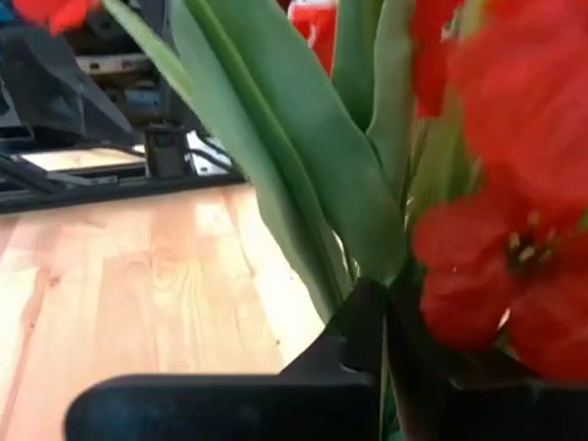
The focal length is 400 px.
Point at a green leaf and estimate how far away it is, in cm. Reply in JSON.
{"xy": [292, 104], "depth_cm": 9.4}
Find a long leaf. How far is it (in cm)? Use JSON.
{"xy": [352, 71], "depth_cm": 9.9}
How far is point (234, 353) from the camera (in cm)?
33.0
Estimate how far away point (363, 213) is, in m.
0.102
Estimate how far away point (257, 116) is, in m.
0.094
